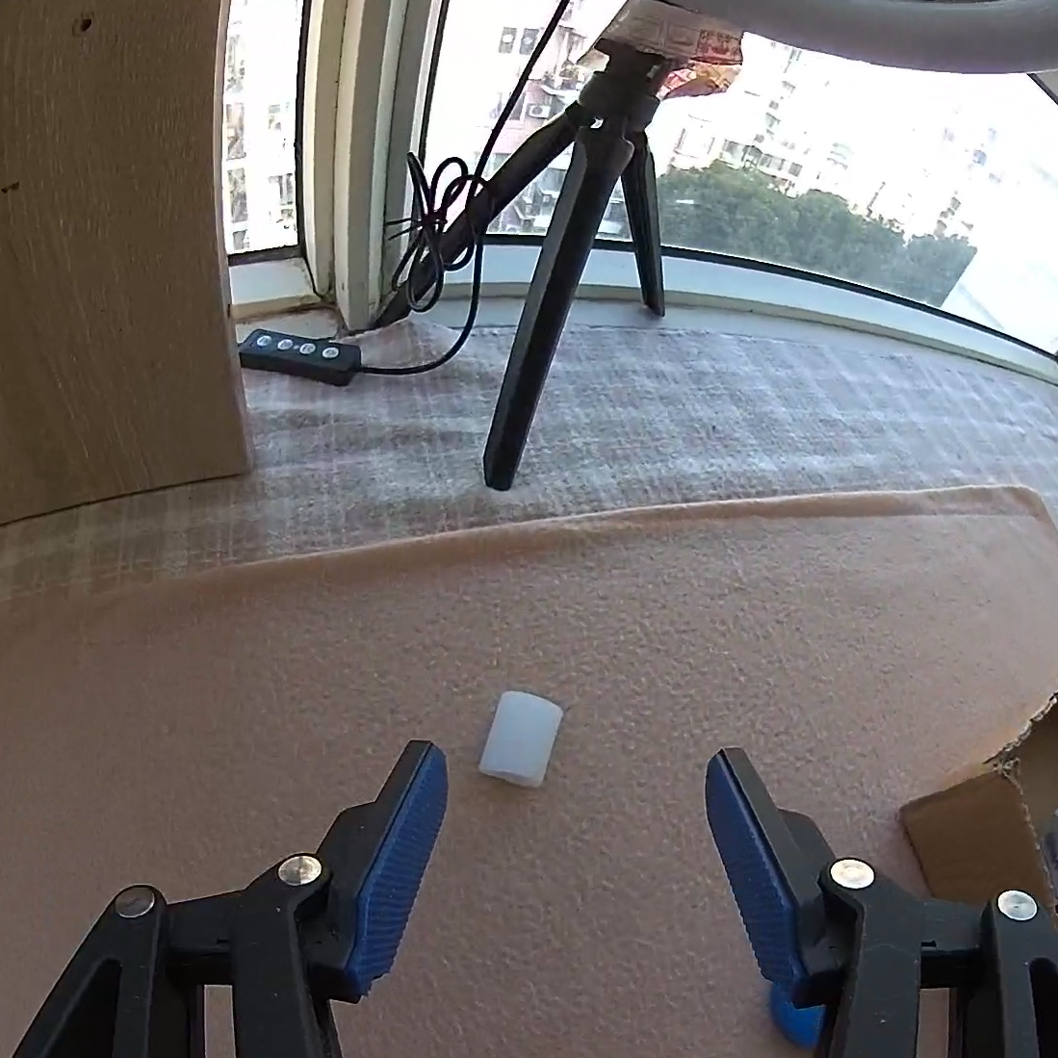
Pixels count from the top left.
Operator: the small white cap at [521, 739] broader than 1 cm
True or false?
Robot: true
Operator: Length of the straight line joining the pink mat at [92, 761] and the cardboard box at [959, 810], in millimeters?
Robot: 320 mm
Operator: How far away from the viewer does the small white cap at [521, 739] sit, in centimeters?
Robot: Estimated at 18.9 cm.
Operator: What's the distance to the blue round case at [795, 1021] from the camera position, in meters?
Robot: Its depth is about 0.154 m.
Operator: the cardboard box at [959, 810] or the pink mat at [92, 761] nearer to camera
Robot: The closer one is the pink mat.
